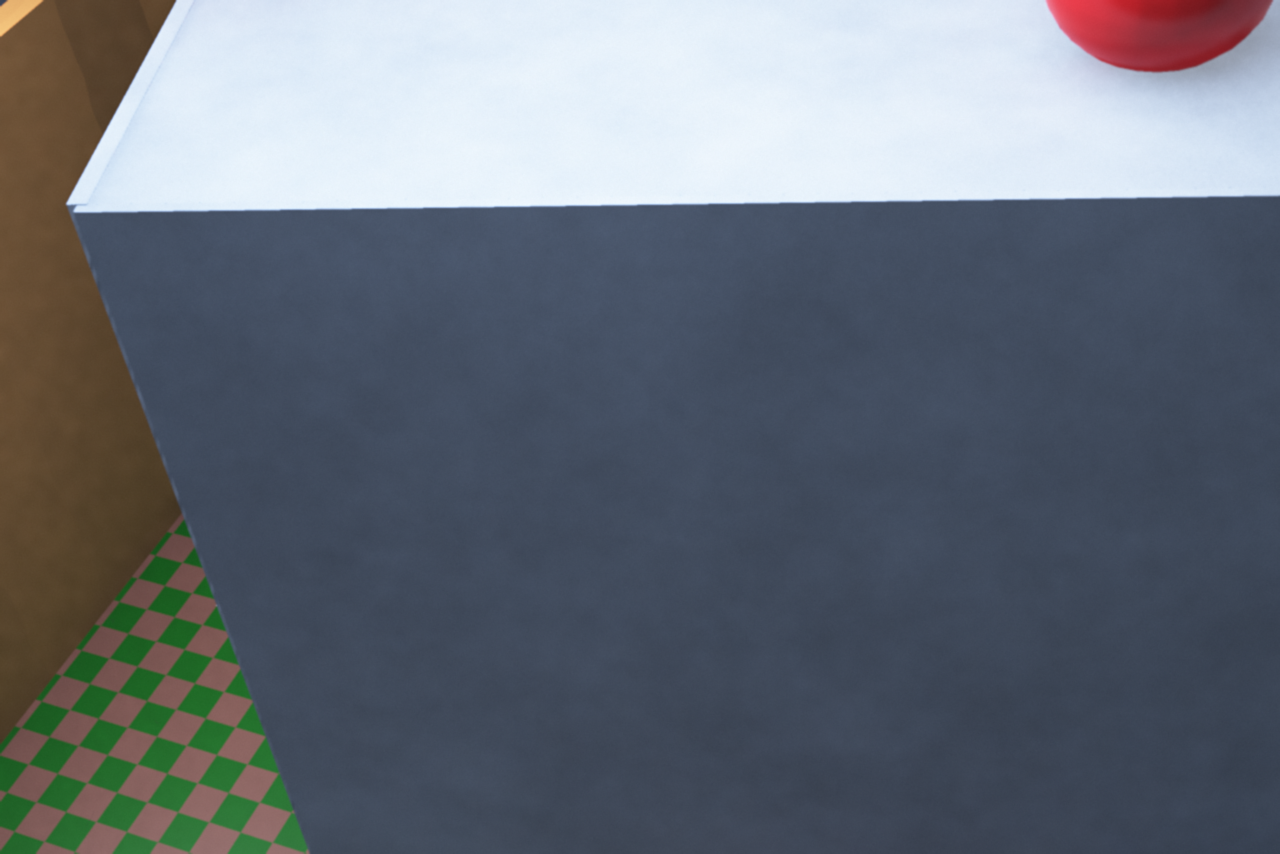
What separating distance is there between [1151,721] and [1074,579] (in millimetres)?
89

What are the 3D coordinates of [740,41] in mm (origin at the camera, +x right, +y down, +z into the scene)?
(34, -129, 593)

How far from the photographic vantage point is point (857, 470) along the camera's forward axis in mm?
599

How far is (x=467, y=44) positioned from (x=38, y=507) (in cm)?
56.5

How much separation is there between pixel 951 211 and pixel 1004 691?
0.23 m

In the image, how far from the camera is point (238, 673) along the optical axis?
3.569ft

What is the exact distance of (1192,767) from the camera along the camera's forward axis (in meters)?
0.69

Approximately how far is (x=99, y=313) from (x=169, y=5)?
0.19 metres

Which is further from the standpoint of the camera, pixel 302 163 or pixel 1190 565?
pixel 1190 565

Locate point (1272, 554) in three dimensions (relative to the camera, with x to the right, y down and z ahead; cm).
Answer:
(21.8, 4.4, 60.9)

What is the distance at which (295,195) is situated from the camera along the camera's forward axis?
54.9cm

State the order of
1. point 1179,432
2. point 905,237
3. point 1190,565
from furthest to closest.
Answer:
1. point 1190,565
2. point 1179,432
3. point 905,237

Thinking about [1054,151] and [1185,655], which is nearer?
[1054,151]

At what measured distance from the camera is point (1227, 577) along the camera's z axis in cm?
61.9

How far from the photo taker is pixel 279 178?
55.7 centimetres

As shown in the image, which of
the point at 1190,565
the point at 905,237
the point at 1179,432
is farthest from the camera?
the point at 1190,565

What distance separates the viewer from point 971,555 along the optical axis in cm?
62.3

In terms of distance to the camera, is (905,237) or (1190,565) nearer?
(905,237)

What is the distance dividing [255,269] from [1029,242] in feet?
0.79

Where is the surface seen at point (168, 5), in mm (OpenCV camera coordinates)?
(-286, -256, 1071)

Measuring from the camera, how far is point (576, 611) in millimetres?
664

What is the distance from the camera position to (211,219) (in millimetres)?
550

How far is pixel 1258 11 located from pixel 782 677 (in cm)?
29.8
